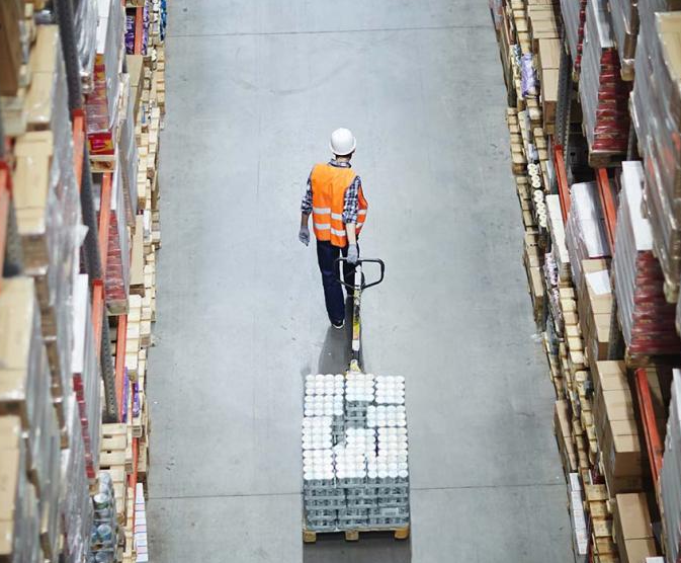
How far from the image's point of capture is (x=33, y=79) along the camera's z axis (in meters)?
7.31

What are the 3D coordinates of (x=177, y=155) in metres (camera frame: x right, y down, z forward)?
(-1.64, -1.27, 14.41)

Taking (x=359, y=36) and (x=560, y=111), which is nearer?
(x=560, y=111)

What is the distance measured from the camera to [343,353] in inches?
491

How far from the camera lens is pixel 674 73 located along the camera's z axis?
7.32 meters

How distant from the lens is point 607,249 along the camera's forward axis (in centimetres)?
1055

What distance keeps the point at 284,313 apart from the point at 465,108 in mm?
3445

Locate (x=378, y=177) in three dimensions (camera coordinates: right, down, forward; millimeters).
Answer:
(378, -1021, 14107)

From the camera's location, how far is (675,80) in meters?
7.28

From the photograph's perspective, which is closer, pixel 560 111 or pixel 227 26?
pixel 560 111

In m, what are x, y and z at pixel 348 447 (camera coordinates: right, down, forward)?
(0.06, 1.24, 10.77)

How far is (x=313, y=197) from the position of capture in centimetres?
1192

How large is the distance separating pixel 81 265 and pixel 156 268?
12.8 ft

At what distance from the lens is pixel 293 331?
1265 cm

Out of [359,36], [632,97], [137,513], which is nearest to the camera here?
[632,97]

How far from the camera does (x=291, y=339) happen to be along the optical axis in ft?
41.3

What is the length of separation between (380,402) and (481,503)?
1.18 metres

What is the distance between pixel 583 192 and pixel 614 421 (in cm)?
227

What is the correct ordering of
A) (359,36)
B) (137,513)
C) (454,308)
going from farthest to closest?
(359,36) > (454,308) > (137,513)

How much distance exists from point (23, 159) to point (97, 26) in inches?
126

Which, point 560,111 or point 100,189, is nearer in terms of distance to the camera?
point 100,189

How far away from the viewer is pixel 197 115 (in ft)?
48.8

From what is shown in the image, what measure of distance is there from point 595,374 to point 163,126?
630 cm
